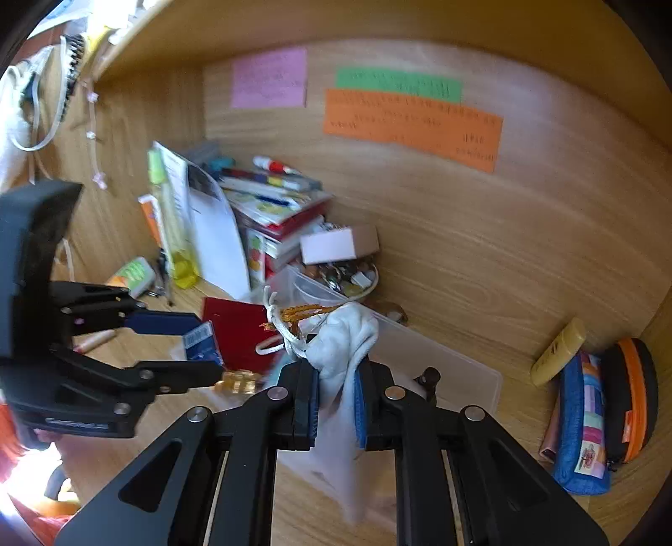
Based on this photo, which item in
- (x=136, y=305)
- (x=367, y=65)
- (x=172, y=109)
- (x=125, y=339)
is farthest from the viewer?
(x=172, y=109)

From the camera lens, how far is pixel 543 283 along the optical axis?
0.236m

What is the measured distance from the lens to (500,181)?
21.6 cm

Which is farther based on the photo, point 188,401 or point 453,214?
point 453,214

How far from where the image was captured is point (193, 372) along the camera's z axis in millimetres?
126

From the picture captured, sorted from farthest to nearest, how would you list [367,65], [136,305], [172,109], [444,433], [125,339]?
[172,109] → [125,339] → [367,65] → [136,305] → [444,433]

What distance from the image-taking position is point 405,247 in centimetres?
32.1

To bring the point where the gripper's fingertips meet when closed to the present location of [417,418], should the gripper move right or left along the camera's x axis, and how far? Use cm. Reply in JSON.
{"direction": "right", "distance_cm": 2.4}

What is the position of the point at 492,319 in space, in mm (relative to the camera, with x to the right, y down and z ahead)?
(215, 53, 298)

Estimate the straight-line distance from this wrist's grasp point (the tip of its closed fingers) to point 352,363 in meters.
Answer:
0.036

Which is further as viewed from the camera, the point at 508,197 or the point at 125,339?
the point at 125,339

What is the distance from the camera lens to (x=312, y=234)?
0.321 metres

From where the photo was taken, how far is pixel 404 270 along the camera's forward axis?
0.338 metres

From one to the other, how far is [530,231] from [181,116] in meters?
0.543

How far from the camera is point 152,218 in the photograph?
35.0 cm

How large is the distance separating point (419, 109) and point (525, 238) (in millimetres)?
181

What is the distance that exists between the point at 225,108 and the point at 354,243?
329mm

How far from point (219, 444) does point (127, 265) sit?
0.421 metres

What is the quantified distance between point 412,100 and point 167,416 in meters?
0.427

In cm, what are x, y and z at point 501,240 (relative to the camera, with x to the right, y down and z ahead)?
(19.2, -4.5, 24.6)

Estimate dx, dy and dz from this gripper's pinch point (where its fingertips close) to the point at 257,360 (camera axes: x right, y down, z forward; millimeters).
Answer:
(-68, 35, 87)

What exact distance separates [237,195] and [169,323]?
190 mm

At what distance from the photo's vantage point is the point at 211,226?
0.983 feet

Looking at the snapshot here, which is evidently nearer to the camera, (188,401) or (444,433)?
(444,433)

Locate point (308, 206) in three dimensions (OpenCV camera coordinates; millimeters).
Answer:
(-27, -84, 291)

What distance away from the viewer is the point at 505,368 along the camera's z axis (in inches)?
10.86

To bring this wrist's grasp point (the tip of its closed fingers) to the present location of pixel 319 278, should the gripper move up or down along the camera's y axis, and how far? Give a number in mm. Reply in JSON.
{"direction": "up", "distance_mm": 38}
